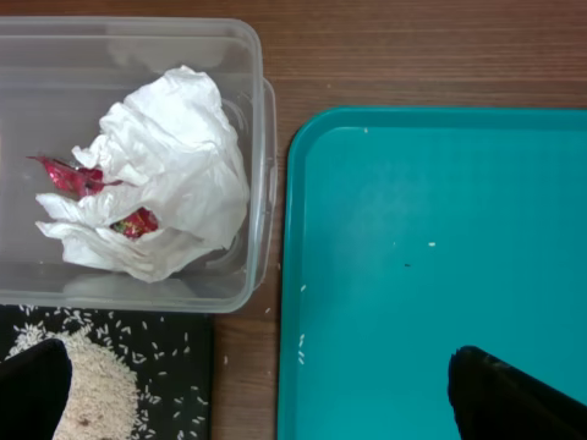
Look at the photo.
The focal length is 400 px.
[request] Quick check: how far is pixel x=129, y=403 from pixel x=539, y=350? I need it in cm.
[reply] 35.3 cm
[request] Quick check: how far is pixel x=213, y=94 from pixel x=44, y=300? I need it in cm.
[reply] 19.0 cm
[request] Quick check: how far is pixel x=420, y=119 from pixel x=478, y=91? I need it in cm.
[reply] 6.0 cm
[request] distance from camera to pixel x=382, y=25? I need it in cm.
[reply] 35.1 cm
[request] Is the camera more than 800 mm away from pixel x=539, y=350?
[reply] no
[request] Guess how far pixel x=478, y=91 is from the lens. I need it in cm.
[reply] 35.1 cm
